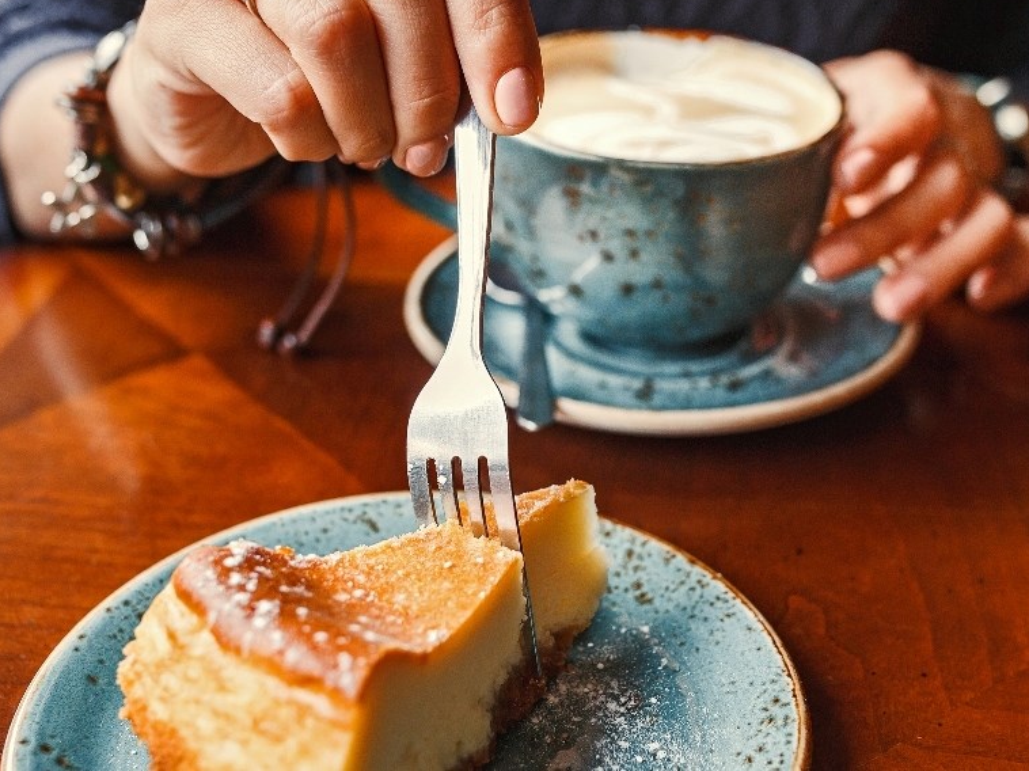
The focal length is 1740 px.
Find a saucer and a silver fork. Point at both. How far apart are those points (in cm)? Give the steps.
Saucer: pixel (687, 388), depth ≈ 49.8 cm
Silver fork: pixel (466, 387), depth ≈ 40.9 cm
Gap in the image plane ≈ 5.5 cm
Depth gap = 49.8 - 40.9 = 8.9 cm
Straight-line distance = sqrt(gap in the image plane^2 + depth gap^2) = sqrt(5.5^2 + 8.9^2) = 10.5 cm
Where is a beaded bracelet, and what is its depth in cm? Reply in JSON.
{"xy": [109, 174], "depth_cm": 55.7}
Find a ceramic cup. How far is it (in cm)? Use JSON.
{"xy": [660, 186], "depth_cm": 47.1}
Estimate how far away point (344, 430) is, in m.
0.485
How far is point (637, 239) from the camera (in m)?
0.482
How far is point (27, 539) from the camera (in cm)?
43.4
